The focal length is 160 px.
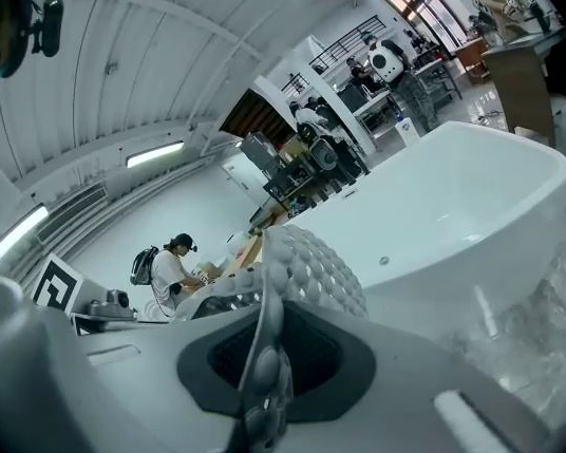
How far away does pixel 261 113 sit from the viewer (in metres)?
3.561

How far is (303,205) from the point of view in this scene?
2.896 metres

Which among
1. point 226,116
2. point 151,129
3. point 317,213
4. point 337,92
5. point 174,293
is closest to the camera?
point 317,213

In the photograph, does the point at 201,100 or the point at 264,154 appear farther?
the point at 264,154

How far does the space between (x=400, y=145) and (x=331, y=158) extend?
1206 mm

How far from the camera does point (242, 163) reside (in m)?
5.430

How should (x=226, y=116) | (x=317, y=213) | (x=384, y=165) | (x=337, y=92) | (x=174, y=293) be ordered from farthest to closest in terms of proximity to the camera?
(x=226, y=116) → (x=337, y=92) → (x=174, y=293) → (x=317, y=213) → (x=384, y=165)

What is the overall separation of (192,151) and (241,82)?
2.003 metres

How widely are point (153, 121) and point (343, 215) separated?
2912mm

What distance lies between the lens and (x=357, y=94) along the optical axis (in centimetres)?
234.3

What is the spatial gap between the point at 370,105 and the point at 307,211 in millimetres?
2511

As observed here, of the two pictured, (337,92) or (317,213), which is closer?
(317,213)

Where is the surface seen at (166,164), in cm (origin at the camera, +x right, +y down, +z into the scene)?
(-260.4, -138.4, 297.3)

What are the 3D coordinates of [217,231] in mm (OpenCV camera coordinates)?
(-1606, 130, 3731)

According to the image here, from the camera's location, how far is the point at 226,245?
3.690 meters

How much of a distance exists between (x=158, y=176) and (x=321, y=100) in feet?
12.729

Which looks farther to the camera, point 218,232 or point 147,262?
point 218,232

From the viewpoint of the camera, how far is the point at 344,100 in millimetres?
2456

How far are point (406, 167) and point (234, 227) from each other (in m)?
4.031

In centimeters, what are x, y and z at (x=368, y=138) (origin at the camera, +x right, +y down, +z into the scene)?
(153.4, -158.3, 247.0)

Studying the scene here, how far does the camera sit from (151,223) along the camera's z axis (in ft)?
8.650

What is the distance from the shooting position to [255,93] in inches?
119.25

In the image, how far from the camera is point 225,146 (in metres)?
4.267
